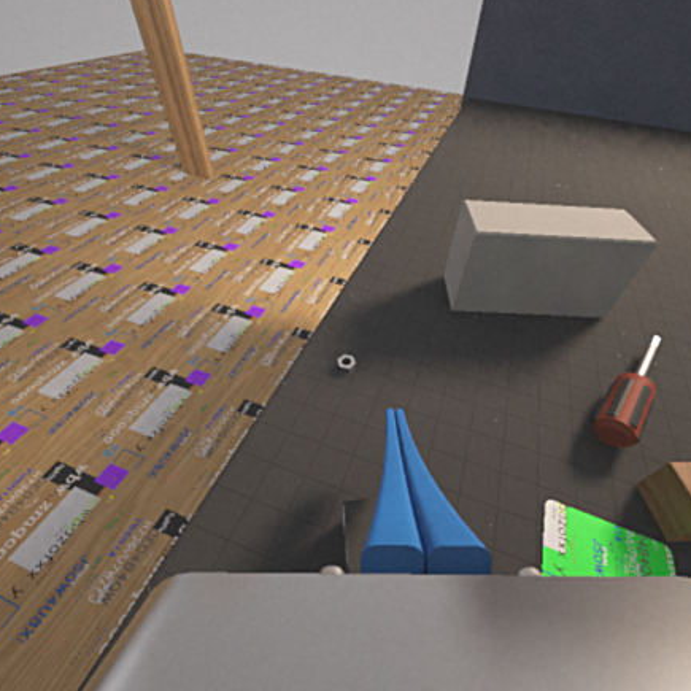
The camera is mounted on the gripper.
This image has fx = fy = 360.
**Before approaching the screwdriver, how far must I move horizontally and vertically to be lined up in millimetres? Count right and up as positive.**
[125, 0]

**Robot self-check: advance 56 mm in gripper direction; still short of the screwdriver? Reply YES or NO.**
NO

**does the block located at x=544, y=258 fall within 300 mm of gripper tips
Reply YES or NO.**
YES

